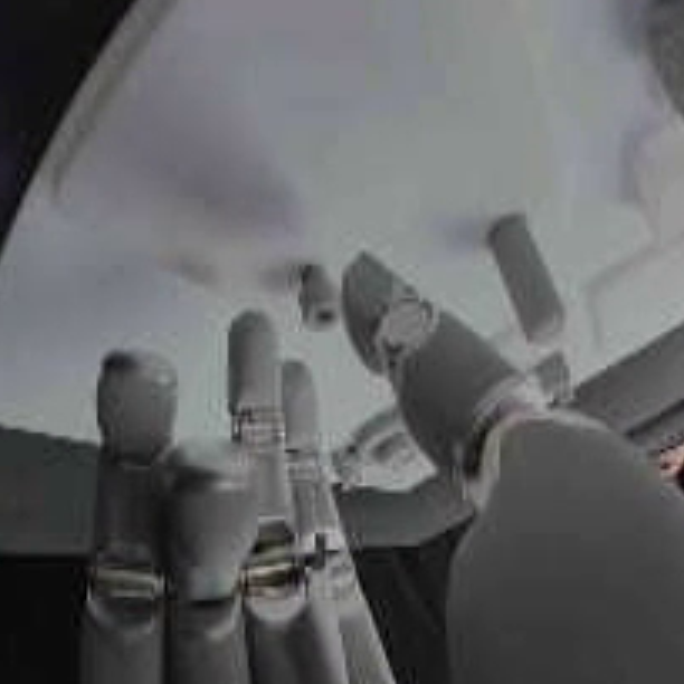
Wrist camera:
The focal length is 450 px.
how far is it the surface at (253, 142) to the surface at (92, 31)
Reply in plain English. Around 46 millimeters.
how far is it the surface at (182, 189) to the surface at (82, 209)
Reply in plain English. Around 27 millimeters.
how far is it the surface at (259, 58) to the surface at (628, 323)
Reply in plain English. Around 297 millimeters.
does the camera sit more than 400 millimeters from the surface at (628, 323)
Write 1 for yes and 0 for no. 0
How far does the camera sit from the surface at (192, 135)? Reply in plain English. That's 107 millimeters.
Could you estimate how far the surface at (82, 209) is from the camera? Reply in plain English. I'd estimate 109 millimeters.
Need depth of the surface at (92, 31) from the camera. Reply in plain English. It's about 95 millimeters away.
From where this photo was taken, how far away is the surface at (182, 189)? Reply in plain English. Maybe 116 millimeters.
